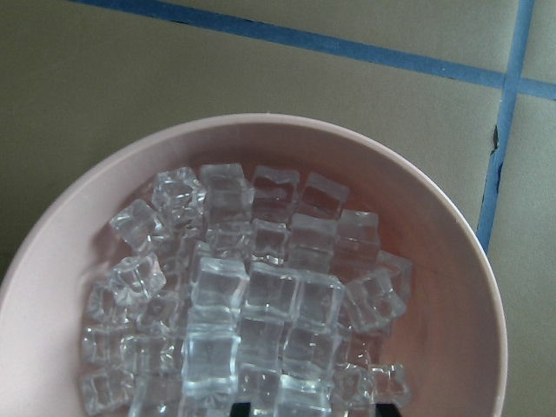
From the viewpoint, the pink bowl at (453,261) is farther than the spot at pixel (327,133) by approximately twenty-four millimetres.
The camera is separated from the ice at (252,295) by one hundred ninety-three millimetres.
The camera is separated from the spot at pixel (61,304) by one hundred eighty millimetres.
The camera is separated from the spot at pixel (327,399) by two hundred three millimetres.
